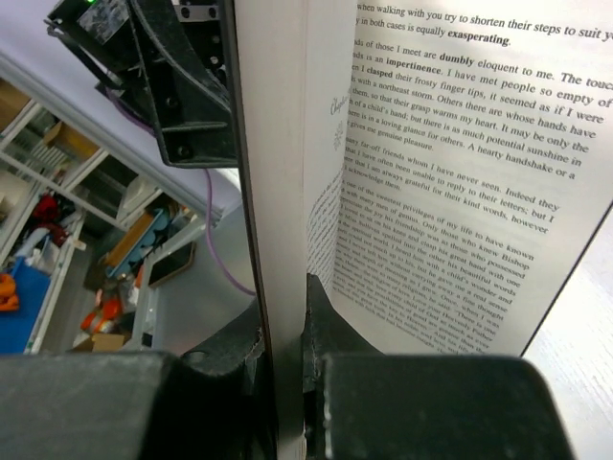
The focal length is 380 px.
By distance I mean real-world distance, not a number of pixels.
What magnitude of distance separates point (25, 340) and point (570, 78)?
6.890 ft

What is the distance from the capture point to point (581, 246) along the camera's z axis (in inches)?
5.34

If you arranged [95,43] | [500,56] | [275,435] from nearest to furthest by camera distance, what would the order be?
[275,435]
[500,56]
[95,43]

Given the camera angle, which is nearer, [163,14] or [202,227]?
[163,14]

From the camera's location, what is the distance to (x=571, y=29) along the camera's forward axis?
112 mm

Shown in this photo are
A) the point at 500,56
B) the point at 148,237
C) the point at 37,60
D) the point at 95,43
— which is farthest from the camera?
the point at 148,237

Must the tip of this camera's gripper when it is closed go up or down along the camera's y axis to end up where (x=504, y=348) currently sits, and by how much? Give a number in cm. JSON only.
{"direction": "down", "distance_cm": 3.4}

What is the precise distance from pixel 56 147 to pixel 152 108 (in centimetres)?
219.0

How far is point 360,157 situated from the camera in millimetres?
172

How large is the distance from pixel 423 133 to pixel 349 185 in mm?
44

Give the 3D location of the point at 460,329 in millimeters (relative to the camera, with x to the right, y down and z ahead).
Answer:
(73, 46, 181)

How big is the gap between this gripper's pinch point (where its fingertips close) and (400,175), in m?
0.066

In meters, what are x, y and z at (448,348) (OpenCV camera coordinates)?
(0.071, 0.058, 0.190)

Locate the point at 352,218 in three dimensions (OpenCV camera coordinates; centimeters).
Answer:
(2.2, -0.7, 19.0)

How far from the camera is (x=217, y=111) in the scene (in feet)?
0.715

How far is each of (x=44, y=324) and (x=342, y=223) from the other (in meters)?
1.992

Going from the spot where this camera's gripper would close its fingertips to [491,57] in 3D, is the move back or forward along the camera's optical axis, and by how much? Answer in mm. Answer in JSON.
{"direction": "back", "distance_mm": 21}

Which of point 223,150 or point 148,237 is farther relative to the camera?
point 148,237

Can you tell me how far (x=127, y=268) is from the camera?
2.108m

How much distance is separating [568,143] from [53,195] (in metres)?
2.501

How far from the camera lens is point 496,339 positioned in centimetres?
17.2

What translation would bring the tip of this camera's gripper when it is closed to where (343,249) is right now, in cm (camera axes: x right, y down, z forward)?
(2.4, -1.0, 5.3)

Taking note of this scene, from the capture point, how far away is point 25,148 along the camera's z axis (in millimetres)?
2084

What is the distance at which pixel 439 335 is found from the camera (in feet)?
0.623

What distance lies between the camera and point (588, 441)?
1.090 feet

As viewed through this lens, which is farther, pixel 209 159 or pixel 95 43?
pixel 95 43

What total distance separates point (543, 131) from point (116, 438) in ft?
0.480
